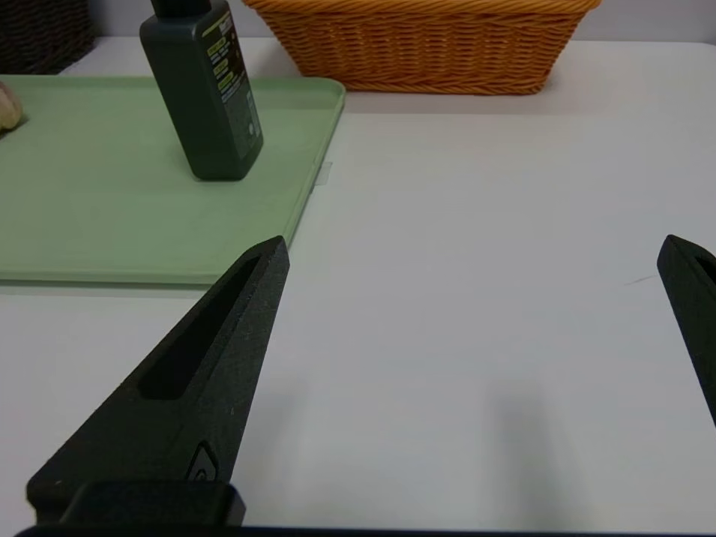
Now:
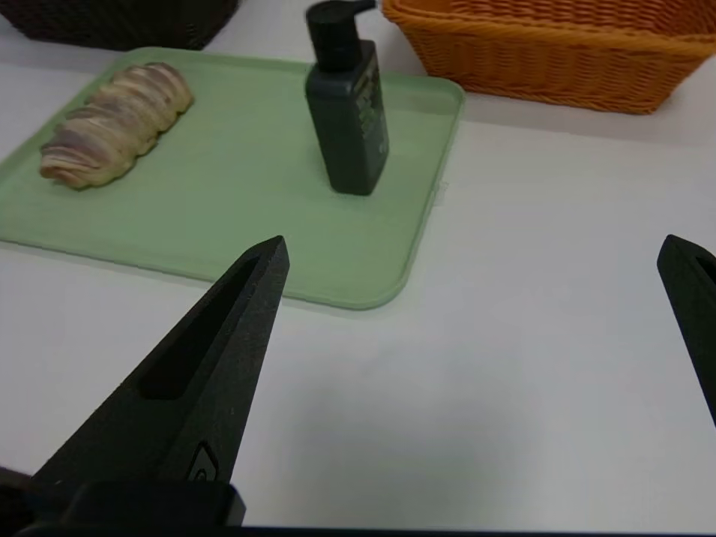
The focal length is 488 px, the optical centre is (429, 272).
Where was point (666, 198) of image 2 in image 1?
[565, 154]
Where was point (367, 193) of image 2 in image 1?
[238, 178]
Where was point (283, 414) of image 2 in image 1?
hidden
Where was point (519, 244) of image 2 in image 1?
[418, 207]
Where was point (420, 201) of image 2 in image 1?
[300, 180]
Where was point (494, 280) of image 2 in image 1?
[394, 243]
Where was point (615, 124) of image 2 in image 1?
[503, 104]
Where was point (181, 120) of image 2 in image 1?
[5, 137]
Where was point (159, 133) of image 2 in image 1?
out of view
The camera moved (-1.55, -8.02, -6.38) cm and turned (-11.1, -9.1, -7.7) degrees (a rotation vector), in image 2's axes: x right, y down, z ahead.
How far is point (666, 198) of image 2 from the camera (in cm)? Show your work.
In image 1: (565, 154)
Lens distortion: small
Corrected for the turn = (565, 154) rotated by (11.1, 9.1, 7.7) degrees = (690, 64)
Disparity in y = 64 - 198 = -134 px
Pixels from centre = 64 - 272 = -208 px
Depth = (focal length · move down - pixels from centre · move ahead) / disparity = (488 · (-8.02) - (-208) · (-6.38)) / (-134) = (-3913.76 - 1327.04) / (-134) = -5240.8 / (-134) = 39.1 cm
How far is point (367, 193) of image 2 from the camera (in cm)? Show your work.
In image 1: (238, 178)
Lens distortion: small
Corrected for the turn = (238, 178) rotated by (11.1, 9.1, 7.7) degrees = (335, 61)
Disparity in y = 61 - 193 = -132 px
Pixels from centre = 61 - 272 = -211 px
Depth = (focal length · move down - pixels from centre · move ahead) / disparity = (488 · (-8.02) - (-211) · (-6.38)) / (-132) = (-3913.76 - 1346.18) / (-132) = -5259.94 / (-132) = 39.8 cm
